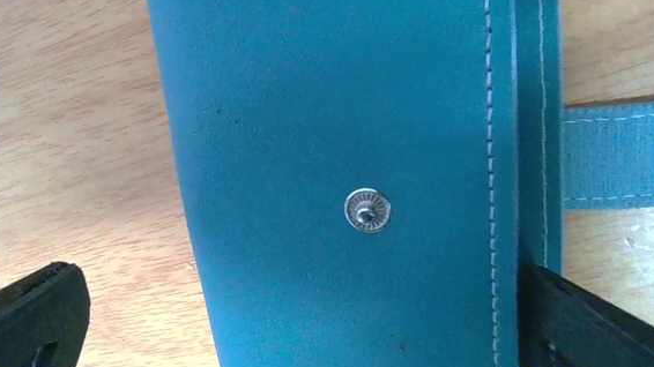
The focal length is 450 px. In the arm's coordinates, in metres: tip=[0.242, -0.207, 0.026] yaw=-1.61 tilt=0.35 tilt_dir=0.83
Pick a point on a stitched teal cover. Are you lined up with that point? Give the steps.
Stitched teal cover: pixel (337, 57)
Going straight down, the gripper lands at: (297, 291)
Offset right in the picture: about 0.007 m
Offset up in the picture: about 0.049 m
Picture right, in the arm's axes = (cos(yaw), sin(yaw)) = (cos(-1.61), sin(-1.61)) = (-0.039, -0.999)
Picture up, in the arm's axes = (-sin(yaw), cos(yaw)) = (0.999, -0.039)
Move = offset right * picture right + offset up * picture up = 0.007 * (-0.039, -0.999) + 0.049 * (0.999, -0.039) = (0.049, -0.009) m
Goal = tip + move = (0.242, -0.207) + (0.049, -0.009) = (0.291, -0.216) m
Distance to move = sqrt(0.049^2 + (-0.009)^2) = 0.050 m
Lined up (within 0.02 m)? 0.050 >= 0.02, so no
